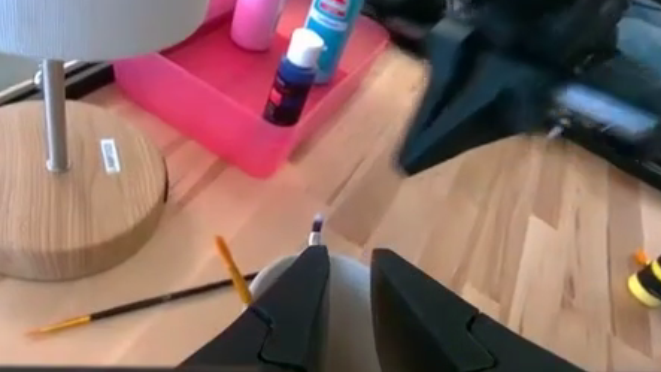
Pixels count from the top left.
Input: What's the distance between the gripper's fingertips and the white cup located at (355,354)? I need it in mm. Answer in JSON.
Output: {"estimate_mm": 165}
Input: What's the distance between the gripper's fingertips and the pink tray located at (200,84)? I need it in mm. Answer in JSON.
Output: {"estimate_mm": 307}
